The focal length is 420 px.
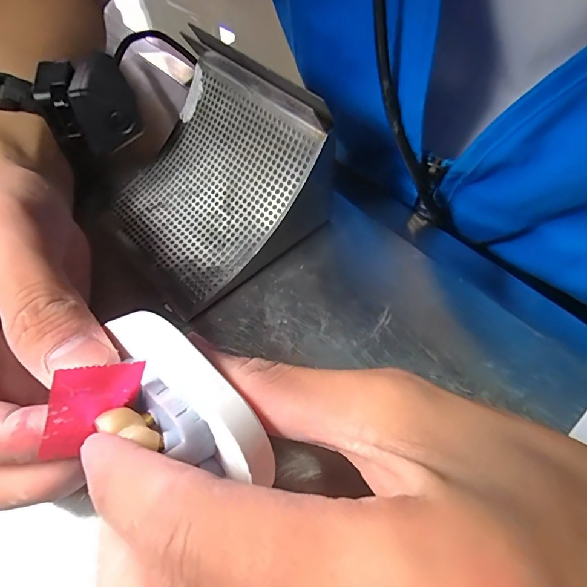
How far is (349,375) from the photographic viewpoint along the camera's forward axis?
113 millimetres

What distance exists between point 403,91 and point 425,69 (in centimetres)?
1.6

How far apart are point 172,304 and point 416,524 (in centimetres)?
16.6

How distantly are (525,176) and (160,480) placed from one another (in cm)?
20.1

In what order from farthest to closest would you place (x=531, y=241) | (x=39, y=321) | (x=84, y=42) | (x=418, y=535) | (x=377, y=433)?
(x=84, y=42) → (x=531, y=241) → (x=39, y=321) → (x=377, y=433) → (x=418, y=535)

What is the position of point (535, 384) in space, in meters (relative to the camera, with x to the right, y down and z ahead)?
(0.104, 0.039, 0.181)

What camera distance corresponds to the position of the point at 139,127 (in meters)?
0.218

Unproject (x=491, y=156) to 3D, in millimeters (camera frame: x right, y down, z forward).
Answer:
(93, -64, 198)

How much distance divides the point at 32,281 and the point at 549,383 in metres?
0.199

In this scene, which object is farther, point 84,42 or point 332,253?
point 84,42

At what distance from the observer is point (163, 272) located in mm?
215

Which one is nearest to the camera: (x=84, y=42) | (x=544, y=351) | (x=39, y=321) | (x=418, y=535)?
(x=418, y=535)

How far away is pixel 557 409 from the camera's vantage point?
6.91 inches

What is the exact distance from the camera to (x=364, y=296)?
0.211 m

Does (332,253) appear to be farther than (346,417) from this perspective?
Yes

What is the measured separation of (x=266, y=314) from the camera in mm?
207

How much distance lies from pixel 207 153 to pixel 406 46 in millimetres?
112

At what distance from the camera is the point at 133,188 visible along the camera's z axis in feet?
0.802

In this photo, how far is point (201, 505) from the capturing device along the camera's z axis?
0.072 m

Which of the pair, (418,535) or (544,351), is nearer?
(418,535)

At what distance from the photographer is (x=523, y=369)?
0.185 m

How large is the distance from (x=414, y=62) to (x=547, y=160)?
0.073 metres

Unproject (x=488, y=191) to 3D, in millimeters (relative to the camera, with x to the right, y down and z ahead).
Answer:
(100, -52, 217)
